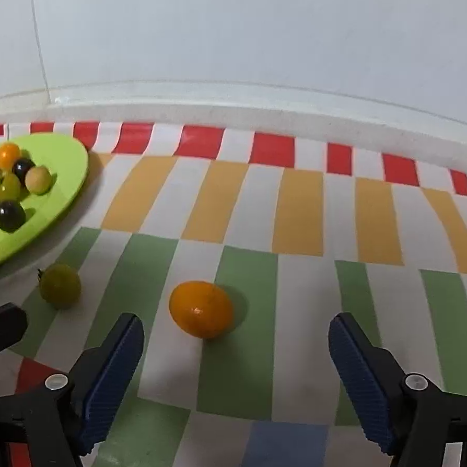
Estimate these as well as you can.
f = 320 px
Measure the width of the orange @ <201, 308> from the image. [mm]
36 millimetres
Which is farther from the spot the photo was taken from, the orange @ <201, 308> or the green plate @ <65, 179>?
the green plate
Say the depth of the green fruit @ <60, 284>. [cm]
17.2 centimetres
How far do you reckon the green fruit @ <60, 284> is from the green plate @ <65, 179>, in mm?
127 millimetres
